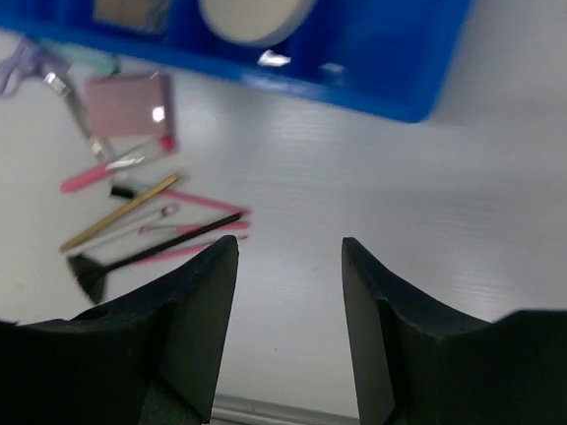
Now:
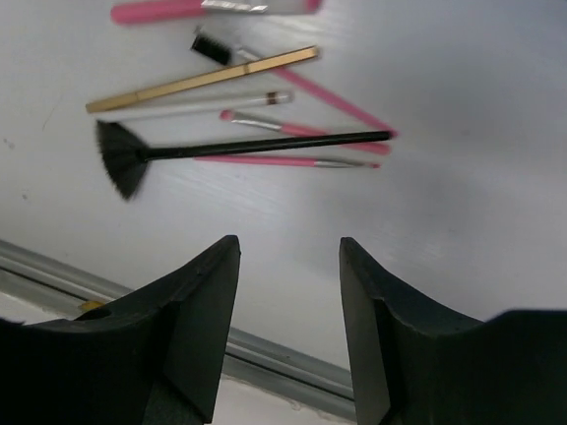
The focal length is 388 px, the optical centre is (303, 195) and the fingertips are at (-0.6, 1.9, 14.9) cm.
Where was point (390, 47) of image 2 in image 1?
[224, 159]
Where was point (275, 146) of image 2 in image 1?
[179, 241]
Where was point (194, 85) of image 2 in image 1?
[116, 217]
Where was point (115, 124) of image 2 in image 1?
[79, 256]
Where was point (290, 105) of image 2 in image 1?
[178, 213]
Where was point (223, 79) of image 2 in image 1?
[131, 208]
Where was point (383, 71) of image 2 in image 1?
[225, 174]
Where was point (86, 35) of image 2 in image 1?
[50, 206]
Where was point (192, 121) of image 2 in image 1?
[124, 240]
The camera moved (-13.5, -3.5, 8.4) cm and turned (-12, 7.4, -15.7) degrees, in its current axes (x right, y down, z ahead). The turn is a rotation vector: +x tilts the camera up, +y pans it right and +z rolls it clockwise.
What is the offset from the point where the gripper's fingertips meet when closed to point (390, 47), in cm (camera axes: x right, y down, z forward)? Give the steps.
Same point in image 1: (224, 159)
Lens distortion: small
Corrected for the turn = (224, 159) rotated by (12, -7.4, 15.7) degrees = (191, 43)
Parallax in x = 191 - 390 = -199 px
Pixels from centre = 191 - 303 = -112 px
Depth = (focal length · move right - pixels from centre · move ahead) / parallax = (388 · (-13.5) - (-112) · 8.4) / (-199) = (-5238 - (-940.8)) / (-199) = -4297.2 / (-199) = 21.6 cm
Right of the camera = (x - centre x) · depth / focal length = (390 - 303) · 21.6 / 388 = 4.8 cm
Down from the camera = (y - centre y) · depth / focal length = (47 - 195) · 21.6 / 388 = -8.2 cm
From the fingertips = (right, down, depth) - fingertips = (4.8, -8.2, 21.6) - (-0.6, 1.9, 14.9) = (5.4, -10.1, 6.7) cm
Between the fingers? no
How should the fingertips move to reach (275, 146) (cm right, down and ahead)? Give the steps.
Same point in image 1: (179, 241)
Lens distortion: small
Corrected for the turn = (179, 241) rotated by (12, -7.4, 15.7) degrees = (123, 116)
Parallax in x = 123 - 275 = -152 px
Pixels from centre = 123 - 303 = -180 px
Depth = (focal length · move right - pixels from centre · move ahead) / parallax = (388 · (-13.5) - (-180) · 8.4) / (-152) = (-5238 - (-1512)) / (-152) = -3726 / (-152) = 24.5 cm
Right of the camera = (x - centre x) · depth / focal length = (275 - 303) · 24.5 / 388 = -1.8 cm
Down from the camera = (y - centre y) · depth / focal length = (146 - 195) · 24.5 / 388 = -3.1 cm
From the fingertips = (right, down, depth) - fingertips = (-1.8, -3.1, 24.5) - (-0.6, 1.9, 14.9) = (-1.2, -5.0, 9.6) cm
Between the fingers? no
